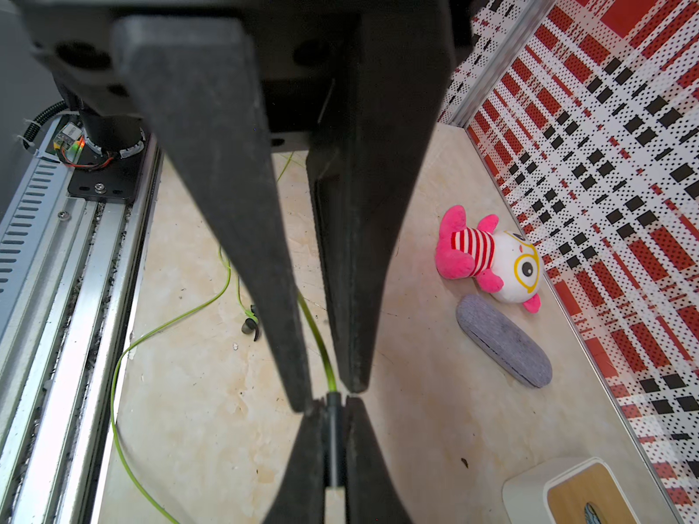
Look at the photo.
depth of the surface at (353,336) ... 3.1 in.
dist the surface at (320,467) to the surface at (86,226) ... 16.7 in.
shallower of the surface at (434,277) and the surface at (392,220) ... The surface at (392,220).
z offset the surface at (25,266) from the surface at (320,467) ... 9.0 in.
the surface at (86,226) minus the surface at (368,342) depth ... 10.2 in.
